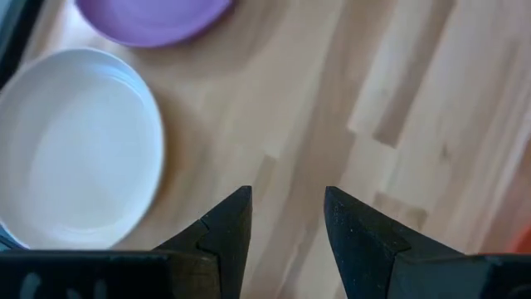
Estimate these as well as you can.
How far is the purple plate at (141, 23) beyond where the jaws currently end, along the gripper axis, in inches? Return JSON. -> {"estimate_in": 7.9}
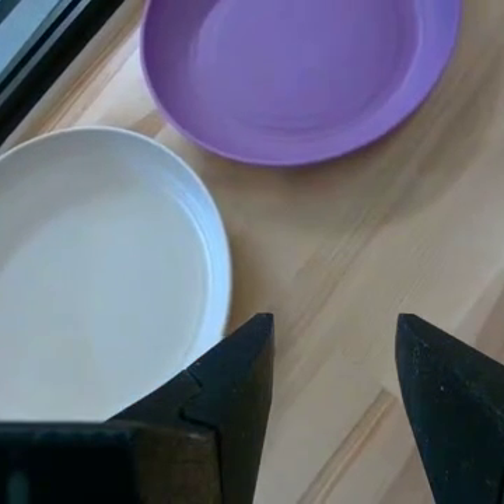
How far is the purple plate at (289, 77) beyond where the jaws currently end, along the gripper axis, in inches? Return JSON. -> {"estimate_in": 8.4}
